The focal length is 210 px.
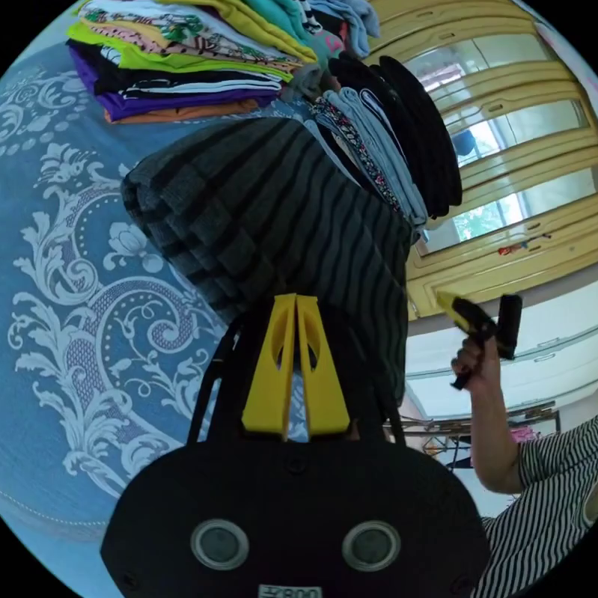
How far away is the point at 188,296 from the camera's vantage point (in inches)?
10.87

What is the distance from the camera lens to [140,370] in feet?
0.664

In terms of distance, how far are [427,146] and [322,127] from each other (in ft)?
1.224

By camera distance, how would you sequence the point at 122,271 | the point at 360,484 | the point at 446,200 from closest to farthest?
1. the point at 360,484
2. the point at 122,271
3. the point at 446,200

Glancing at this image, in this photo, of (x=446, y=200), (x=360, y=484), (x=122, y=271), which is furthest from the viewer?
(x=446, y=200)

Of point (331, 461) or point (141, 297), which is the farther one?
point (141, 297)

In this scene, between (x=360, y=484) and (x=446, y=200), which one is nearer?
(x=360, y=484)

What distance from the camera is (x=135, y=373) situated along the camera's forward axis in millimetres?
196

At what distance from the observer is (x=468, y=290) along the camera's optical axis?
1551 mm

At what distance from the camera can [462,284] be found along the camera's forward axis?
1.543m

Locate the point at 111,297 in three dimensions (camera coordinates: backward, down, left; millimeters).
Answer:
(-198, -4, 232)

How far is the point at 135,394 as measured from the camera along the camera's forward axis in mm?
188

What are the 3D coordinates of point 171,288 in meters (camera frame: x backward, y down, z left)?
(-0.261, -0.016, 0.177)

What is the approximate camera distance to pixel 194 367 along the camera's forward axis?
0.253 meters

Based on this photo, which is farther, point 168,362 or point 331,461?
point 168,362

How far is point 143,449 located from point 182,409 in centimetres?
7.7

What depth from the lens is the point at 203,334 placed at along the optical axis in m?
0.276

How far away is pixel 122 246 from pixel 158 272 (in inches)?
2.55

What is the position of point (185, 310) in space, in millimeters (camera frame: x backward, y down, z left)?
(-267, 16, 159)

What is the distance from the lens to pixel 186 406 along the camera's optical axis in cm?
22.8

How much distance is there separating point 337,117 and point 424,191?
39.2cm

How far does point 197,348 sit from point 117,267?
15.6cm

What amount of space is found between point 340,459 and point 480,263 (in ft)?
6.624
